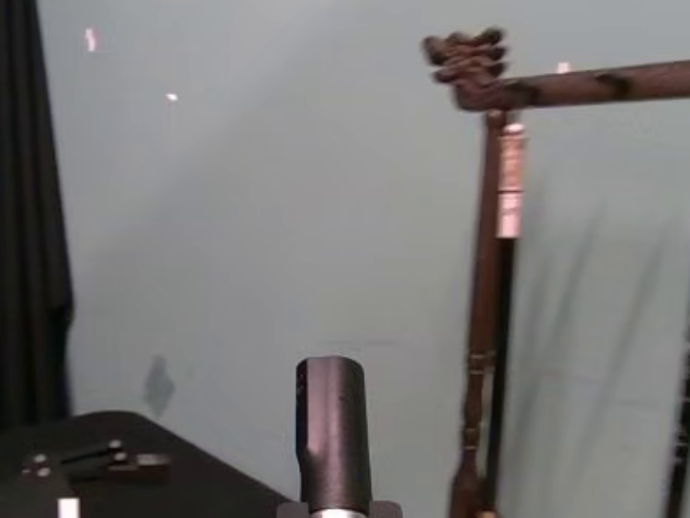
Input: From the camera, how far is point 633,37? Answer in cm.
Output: Approx. 39.5 centimetres.
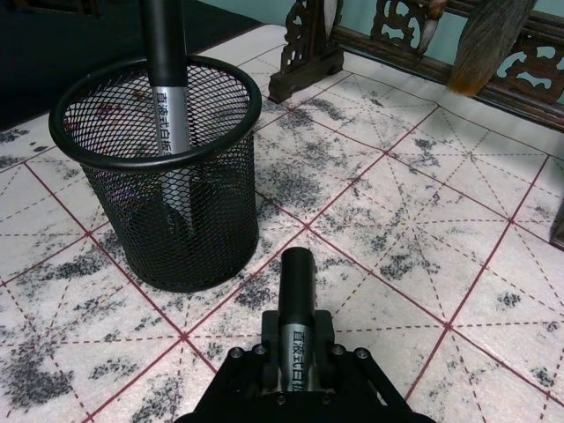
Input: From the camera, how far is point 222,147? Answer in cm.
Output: Approx. 13.4 centimetres.
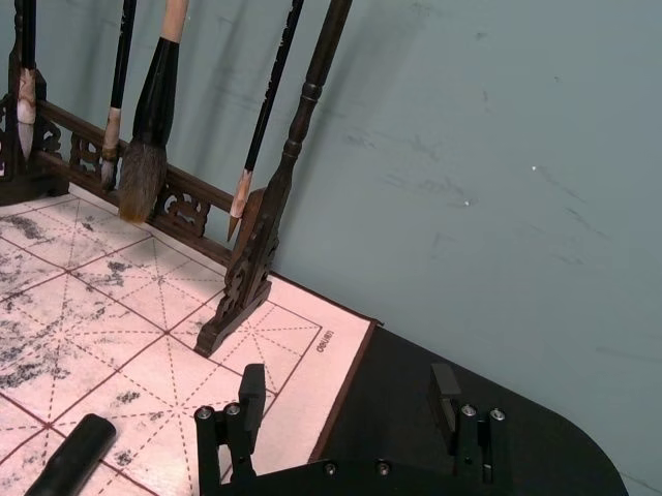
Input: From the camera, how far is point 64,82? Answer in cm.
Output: Approx. 44.9 centimetres.
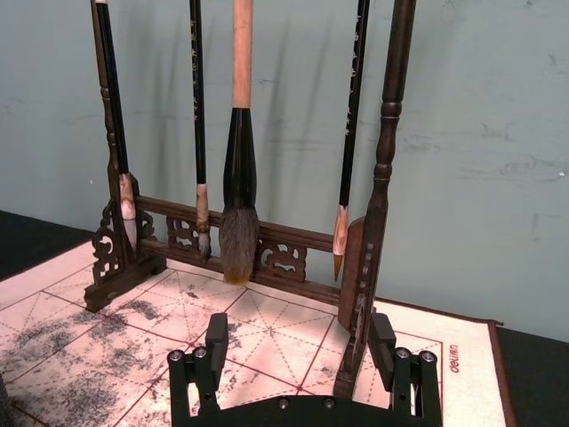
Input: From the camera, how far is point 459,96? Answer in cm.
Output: Approx. 30.5 centimetres.
